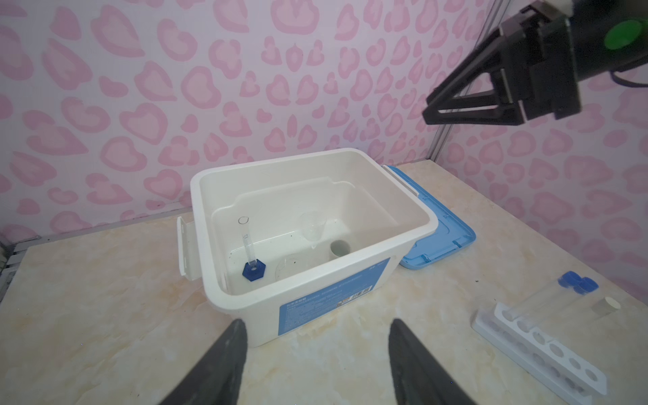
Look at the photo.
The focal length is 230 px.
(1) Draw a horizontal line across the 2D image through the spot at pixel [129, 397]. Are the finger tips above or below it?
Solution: Above.
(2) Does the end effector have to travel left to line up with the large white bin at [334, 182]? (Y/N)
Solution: N.
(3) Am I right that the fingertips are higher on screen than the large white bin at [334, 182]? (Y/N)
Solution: N.
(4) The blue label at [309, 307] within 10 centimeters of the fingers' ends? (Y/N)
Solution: N.
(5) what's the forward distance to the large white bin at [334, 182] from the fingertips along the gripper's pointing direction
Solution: 399 millimeters.
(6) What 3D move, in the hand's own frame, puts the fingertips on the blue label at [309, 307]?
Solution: Left: 6 millimeters / down: 176 millimeters / forward: 160 millimeters.
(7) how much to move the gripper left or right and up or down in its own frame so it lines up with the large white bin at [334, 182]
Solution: Right: 47 millimeters / down: 97 millimeters.
